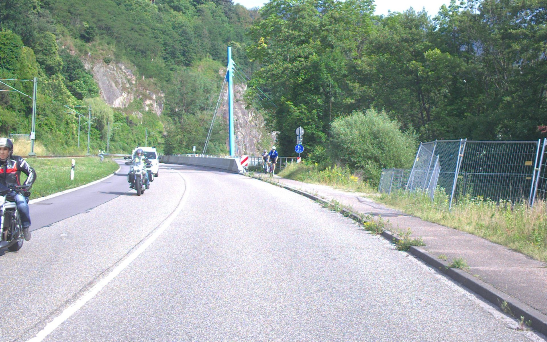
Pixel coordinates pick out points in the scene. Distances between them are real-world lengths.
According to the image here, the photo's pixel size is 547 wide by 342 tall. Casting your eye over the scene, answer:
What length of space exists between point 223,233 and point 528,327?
10.6 m

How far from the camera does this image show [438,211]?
2190 cm

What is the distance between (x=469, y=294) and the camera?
10821 millimetres

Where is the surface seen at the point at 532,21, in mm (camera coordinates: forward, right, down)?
(53237, 14243, -7929)

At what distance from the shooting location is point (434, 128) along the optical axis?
6240cm

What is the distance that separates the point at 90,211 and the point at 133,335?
16.7 m

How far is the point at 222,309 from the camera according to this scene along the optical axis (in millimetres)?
9611

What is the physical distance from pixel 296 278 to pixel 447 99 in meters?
54.5

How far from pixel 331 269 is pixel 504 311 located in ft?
11.9

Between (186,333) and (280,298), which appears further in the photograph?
(280,298)

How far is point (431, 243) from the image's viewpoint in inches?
610

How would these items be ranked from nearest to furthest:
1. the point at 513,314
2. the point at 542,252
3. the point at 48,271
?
the point at 513,314 → the point at 48,271 → the point at 542,252

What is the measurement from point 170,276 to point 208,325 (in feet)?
11.7

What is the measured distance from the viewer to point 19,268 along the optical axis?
42.0 feet

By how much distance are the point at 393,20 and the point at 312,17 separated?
23.1ft

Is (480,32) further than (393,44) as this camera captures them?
No

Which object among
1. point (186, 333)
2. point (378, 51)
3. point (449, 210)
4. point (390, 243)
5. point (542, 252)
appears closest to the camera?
point (186, 333)

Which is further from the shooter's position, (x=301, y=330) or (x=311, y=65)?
(x=311, y=65)

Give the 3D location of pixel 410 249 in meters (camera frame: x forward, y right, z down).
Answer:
(15.36, 2.18, 1.28)

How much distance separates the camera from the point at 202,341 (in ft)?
26.1

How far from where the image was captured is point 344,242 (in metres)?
16.9

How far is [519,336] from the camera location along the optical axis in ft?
26.9

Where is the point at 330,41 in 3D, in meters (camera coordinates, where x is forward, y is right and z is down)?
(73.35, 4.44, -9.39)
